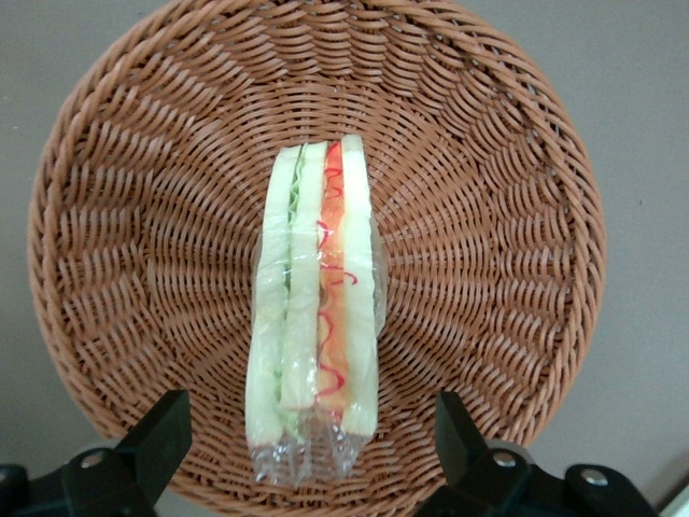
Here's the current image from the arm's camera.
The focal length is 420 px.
Of point (256, 253) and point (292, 363), which lies nearer to the camera?
a. point (292, 363)
b. point (256, 253)
Answer: a.
Estimate the camera's range to point (649, 39).
a. 8.0 cm
b. 24.3 cm
c. 14.0 cm
d. 42.3 cm
Answer: b.
Are the camera and point (308, 221) separated by more than 30 cm?
a. No
b. Yes
Answer: a.
How much distance separates the camera from point (127, 372)?
a. 24.1 cm
b. 43.8 cm
c. 13.3 cm
Answer: a.
